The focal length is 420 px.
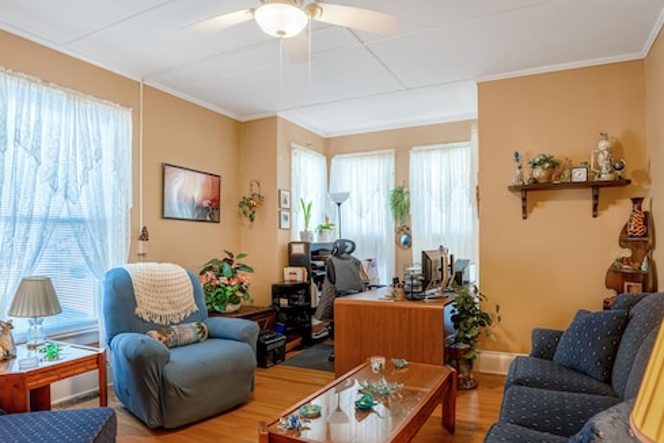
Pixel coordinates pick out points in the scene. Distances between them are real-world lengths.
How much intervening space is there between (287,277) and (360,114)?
2.18m

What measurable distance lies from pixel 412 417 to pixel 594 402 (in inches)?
35.0

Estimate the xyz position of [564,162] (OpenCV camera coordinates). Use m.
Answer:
(2.02, -0.51, 3.61)

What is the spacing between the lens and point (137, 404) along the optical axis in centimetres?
273

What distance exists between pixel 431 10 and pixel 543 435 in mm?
2520

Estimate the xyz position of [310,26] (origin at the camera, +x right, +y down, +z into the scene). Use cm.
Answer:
(-15, -137, 296)

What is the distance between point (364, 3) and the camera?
2693 millimetres

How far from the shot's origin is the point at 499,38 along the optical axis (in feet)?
10.4

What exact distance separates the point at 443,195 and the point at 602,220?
6.43ft

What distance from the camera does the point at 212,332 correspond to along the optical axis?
3.41 metres

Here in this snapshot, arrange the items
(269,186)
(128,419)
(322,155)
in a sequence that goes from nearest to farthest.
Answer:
1. (128,419)
2. (269,186)
3. (322,155)

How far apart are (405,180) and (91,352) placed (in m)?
4.01

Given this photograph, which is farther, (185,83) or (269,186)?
(269,186)

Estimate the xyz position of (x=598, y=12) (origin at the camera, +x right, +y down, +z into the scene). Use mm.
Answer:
(1774, -1388, 2784)

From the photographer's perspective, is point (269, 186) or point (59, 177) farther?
point (269, 186)

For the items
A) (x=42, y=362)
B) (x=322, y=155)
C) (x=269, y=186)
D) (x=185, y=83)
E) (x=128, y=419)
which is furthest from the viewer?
(x=322, y=155)

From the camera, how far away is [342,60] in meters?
3.56

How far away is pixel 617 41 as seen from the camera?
318 centimetres

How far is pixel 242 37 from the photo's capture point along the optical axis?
10.2 feet

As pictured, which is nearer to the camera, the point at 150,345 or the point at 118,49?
the point at 150,345

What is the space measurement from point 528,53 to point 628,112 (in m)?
0.96

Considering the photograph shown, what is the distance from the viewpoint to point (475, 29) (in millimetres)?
3015

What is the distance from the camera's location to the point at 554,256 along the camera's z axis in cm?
364
